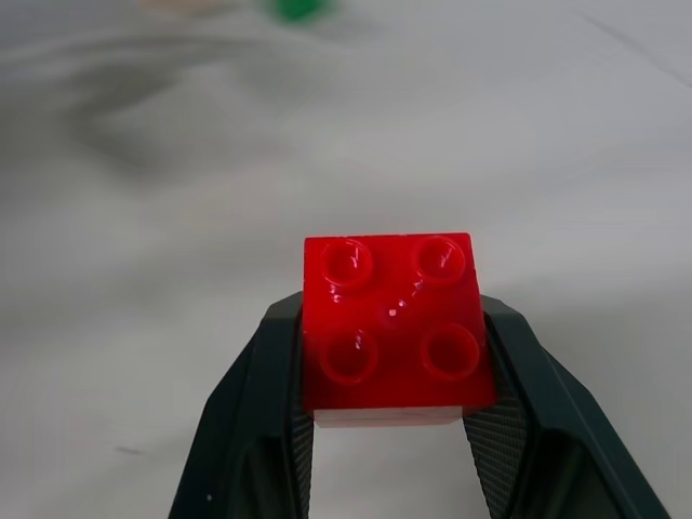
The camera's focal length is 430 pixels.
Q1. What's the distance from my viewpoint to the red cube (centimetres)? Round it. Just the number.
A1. 7

